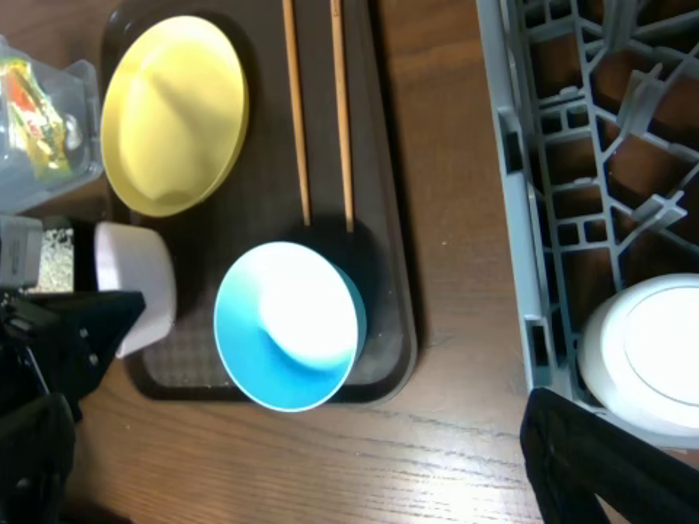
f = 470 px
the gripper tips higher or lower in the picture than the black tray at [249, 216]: lower
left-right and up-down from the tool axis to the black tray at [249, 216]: left by 4 centimeters, down by 6 centimeters
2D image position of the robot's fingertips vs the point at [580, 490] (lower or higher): higher
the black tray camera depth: 41 centimeters
